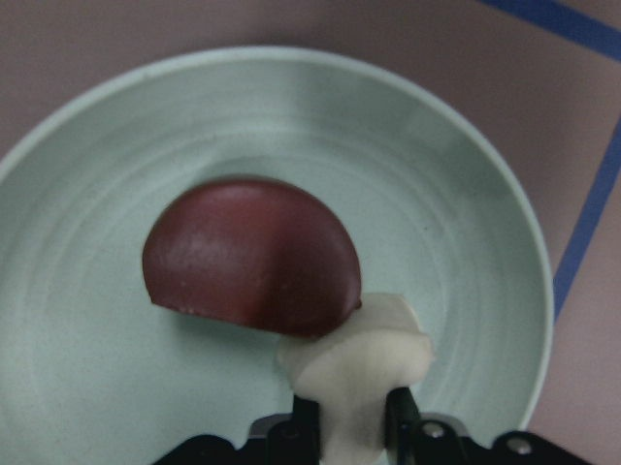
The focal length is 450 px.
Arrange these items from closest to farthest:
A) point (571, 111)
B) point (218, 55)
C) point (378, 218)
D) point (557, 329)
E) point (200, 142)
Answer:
point (218, 55) → point (200, 142) → point (378, 218) → point (571, 111) → point (557, 329)

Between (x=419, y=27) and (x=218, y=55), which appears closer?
(x=218, y=55)

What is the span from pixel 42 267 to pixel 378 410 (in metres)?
0.13

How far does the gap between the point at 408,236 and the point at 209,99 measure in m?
0.09

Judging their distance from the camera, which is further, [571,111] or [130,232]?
[571,111]

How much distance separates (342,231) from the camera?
0.15 metres

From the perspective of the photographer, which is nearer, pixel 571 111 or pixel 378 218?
pixel 378 218

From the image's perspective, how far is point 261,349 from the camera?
19.1 centimetres

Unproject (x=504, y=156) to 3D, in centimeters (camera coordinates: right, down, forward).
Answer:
(8.4, -3.3, 19.9)

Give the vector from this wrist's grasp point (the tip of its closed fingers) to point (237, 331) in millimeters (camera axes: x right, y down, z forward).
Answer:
(-44, -16, 28)

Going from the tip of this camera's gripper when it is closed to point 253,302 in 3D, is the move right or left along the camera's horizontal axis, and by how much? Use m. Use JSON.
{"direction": "left", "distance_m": 0.032}

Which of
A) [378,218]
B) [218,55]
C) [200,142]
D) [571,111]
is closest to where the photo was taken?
[218,55]

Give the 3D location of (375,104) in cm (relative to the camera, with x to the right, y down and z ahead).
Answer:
(2.0, -4.2, 14.8)

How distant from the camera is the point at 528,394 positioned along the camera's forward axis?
18.6 centimetres

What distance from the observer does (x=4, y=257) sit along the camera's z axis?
0.15 m

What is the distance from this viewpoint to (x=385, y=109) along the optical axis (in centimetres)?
14.9

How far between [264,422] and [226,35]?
0.14 meters

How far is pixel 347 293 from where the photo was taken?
0.492 ft

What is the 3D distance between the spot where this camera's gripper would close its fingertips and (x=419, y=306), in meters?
0.05

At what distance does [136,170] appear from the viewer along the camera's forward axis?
0.15 metres

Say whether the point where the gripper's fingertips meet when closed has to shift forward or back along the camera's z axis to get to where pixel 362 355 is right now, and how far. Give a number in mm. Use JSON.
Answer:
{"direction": "back", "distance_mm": 21}

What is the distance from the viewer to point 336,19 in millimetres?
174

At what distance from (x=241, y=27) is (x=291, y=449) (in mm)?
146

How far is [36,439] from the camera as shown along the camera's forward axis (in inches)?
6.70

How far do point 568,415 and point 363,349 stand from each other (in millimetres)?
166

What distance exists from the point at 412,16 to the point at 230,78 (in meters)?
0.09

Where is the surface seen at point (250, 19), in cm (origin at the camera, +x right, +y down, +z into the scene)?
(-2.4, -8.0, 17.0)
